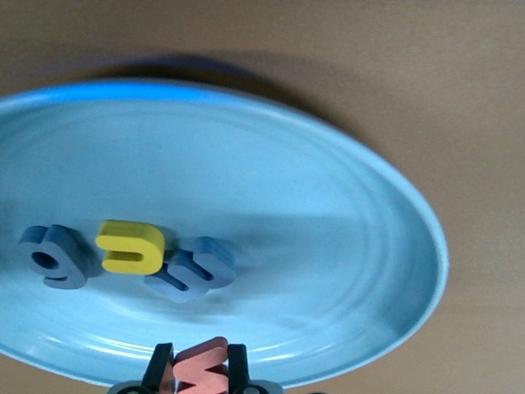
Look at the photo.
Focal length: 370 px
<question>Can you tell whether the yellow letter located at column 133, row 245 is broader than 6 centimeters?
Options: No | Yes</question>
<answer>No</answer>
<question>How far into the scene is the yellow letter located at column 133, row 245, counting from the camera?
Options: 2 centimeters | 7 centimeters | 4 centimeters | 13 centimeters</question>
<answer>13 centimeters</answer>
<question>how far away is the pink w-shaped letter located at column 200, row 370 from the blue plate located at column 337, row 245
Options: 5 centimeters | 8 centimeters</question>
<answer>8 centimeters</answer>
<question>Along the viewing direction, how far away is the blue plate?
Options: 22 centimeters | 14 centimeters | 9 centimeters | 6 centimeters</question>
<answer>14 centimeters</answer>
